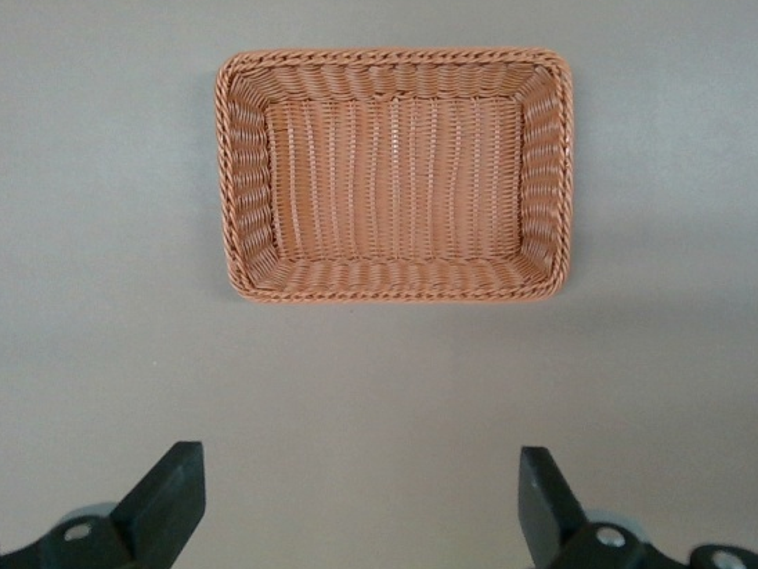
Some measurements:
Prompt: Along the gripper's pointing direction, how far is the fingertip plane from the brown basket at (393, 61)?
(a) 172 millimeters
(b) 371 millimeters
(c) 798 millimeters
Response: (b) 371 millimeters

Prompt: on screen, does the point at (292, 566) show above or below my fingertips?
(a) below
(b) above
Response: (a) below

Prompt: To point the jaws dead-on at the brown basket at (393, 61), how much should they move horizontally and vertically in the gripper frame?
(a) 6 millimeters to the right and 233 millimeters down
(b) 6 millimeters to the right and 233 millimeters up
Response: (b) 6 millimeters to the right and 233 millimeters up

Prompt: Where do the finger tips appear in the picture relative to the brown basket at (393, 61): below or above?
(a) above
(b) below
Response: (b) below

